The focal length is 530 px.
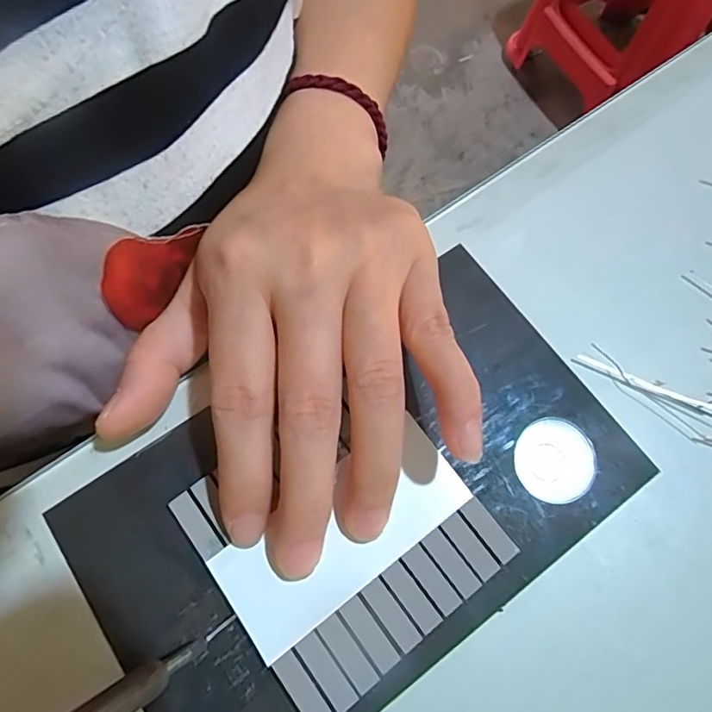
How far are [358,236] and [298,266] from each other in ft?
0.07

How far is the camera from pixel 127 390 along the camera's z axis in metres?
0.16

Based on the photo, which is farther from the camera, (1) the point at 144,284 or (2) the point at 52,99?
(1) the point at 144,284

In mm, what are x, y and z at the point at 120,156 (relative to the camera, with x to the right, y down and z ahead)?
(-78, -66, 174)

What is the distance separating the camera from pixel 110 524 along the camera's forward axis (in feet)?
0.55

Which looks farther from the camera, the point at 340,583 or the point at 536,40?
the point at 536,40

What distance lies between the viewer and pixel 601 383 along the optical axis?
18.9 centimetres

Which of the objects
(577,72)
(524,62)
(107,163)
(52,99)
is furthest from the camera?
(524,62)

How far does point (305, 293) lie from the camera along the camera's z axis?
5.89 inches

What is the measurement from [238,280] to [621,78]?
1.19m

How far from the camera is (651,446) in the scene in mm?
183

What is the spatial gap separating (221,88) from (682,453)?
201 millimetres

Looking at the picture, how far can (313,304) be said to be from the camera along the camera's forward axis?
150mm

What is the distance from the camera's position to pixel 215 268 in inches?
6.13

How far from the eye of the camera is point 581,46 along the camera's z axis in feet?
3.61

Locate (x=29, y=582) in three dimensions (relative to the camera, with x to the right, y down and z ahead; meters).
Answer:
(-0.099, 0.069, 0.161)

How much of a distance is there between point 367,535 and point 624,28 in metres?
1.61

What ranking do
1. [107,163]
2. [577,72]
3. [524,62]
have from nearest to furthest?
[107,163]
[577,72]
[524,62]

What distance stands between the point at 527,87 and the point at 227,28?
4.524ft

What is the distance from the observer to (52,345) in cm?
18.5

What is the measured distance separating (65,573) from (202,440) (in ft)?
0.18

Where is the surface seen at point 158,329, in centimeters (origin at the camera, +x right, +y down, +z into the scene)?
(-6.5, -0.9, 17.3)

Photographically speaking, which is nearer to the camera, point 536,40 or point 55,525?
point 55,525
